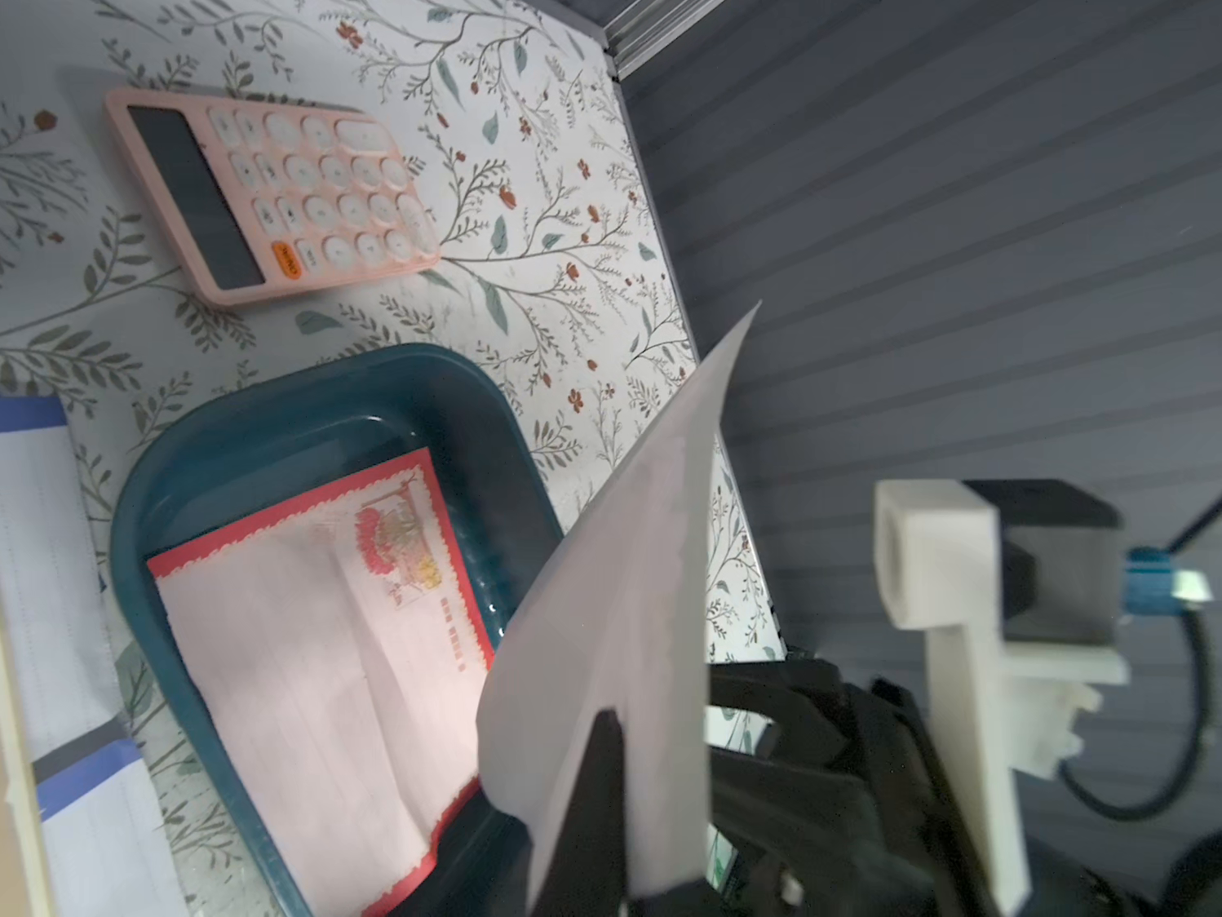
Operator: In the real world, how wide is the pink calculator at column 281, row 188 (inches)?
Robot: 3.5 inches
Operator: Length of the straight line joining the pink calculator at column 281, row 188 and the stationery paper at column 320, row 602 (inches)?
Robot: 7.2 inches
